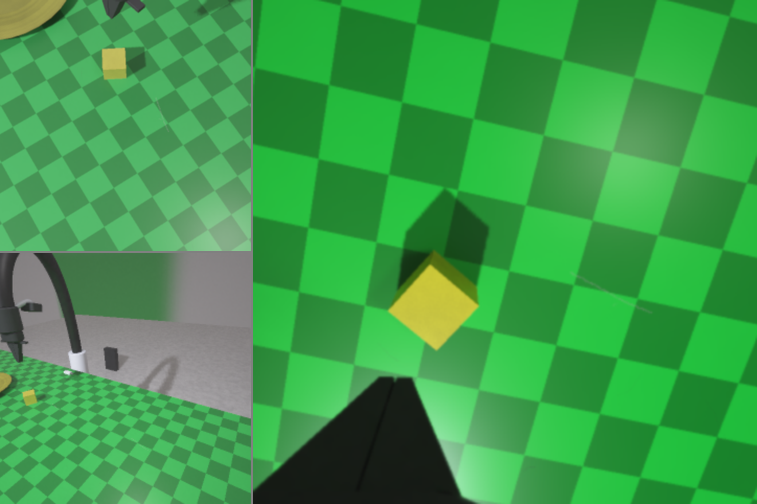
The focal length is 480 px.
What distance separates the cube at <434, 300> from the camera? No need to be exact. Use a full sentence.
The cube at <434, 300> appears at a camera distance of 0.25 m.
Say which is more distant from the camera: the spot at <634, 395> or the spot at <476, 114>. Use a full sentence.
Depth comparison of the spot at <634, 395> and the spot at <476, 114>: the farther is the spot at <634, 395>.
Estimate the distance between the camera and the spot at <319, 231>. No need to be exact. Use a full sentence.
The camera sees the spot at <319, 231> at a depth of 0.27 m.
